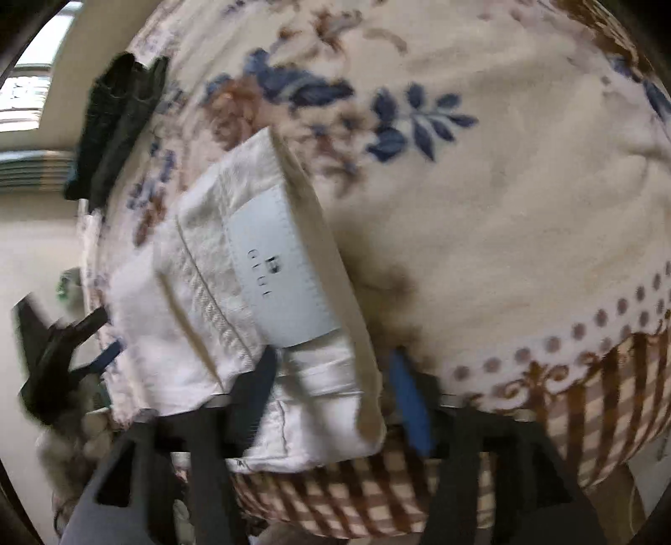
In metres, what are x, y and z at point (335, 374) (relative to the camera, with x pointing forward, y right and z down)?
(0.107, 0.002, 0.037)

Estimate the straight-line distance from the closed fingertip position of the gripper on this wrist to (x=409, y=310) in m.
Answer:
0.062

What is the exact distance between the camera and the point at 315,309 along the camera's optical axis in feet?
0.328

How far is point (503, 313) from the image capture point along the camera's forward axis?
13.5 cm

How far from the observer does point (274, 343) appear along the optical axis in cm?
10.8

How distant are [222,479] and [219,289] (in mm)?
102

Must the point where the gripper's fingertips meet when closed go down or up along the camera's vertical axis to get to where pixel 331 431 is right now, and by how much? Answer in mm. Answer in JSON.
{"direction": "down", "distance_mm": 32}

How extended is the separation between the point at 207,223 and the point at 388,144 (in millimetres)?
129

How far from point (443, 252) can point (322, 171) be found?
0.103 m

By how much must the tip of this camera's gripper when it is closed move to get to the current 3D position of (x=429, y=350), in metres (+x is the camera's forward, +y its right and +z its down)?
(0.027, 0.064, 0.004)

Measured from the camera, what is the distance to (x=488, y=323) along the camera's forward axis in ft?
0.458

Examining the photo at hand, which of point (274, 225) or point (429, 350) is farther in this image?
point (429, 350)

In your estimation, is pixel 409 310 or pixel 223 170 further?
pixel 409 310

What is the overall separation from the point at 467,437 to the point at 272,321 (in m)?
0.085

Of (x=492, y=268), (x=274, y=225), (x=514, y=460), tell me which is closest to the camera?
(x=514, y=460)

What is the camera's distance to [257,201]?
97 millimetres

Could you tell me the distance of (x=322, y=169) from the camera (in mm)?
175

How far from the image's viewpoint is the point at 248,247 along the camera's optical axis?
101mm

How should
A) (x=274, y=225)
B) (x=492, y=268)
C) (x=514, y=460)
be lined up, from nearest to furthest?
1. (x=514, y=460)
2. (x=274, y=225)
3. (x=492, y=268)

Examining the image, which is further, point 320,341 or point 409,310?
point 409,310

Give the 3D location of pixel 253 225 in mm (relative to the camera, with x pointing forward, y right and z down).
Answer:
(99, -31, -26)

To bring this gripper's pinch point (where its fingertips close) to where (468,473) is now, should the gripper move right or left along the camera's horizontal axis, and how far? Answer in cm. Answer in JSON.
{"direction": "right", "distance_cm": 3.1}

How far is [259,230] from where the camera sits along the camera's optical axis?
98mm

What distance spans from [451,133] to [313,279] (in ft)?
0.462

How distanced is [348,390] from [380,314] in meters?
0.071

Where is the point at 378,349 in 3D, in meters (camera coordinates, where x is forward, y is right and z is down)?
(0.169, 0.033, 0.042)

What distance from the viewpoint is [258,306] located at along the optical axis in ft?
0.345
